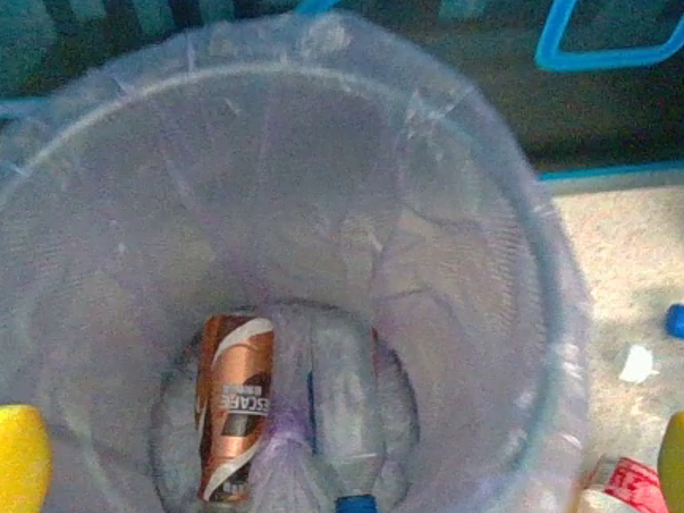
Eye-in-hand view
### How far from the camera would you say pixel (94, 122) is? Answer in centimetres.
30.3

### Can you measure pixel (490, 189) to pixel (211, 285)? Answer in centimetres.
26.5

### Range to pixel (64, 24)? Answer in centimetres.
41.1

